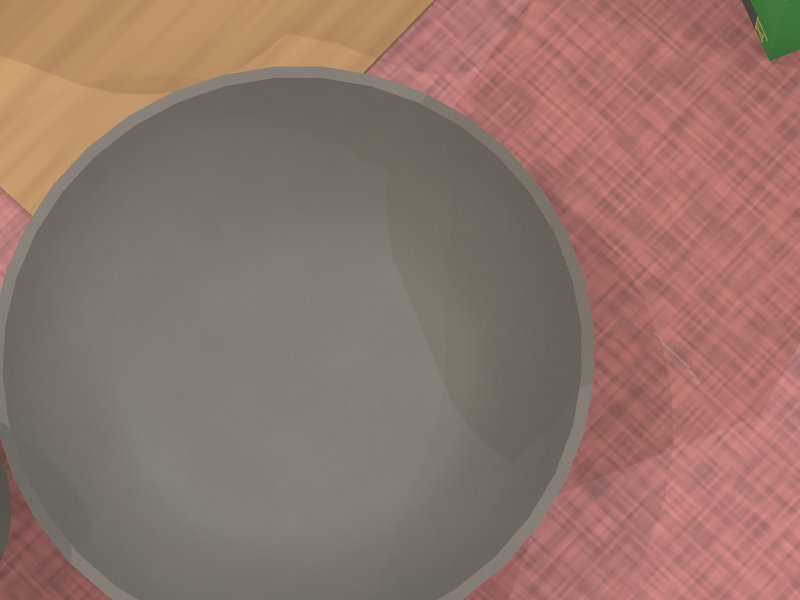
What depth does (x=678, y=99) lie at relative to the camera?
702 mm

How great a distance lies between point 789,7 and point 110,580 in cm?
21.7

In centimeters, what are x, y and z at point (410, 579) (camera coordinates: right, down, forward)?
(0.3, 6.7, 65.2)

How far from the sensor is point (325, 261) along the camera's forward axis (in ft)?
2.259

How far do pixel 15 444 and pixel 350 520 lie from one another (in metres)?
0.085

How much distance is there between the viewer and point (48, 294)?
670mm

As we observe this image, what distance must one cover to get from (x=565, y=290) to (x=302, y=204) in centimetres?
7.6

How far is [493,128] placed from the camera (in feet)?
2.303

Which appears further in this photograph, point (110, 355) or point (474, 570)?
point (110, 355)

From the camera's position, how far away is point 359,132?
68.0 centimetres

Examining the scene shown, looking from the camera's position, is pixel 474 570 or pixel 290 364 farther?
pixel 290 364

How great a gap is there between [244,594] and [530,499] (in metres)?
0.073

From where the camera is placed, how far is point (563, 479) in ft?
2.105

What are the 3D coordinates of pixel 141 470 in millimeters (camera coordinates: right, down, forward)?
(-64, 42, 673)

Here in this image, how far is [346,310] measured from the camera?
0.685m

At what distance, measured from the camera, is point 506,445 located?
66.4cm
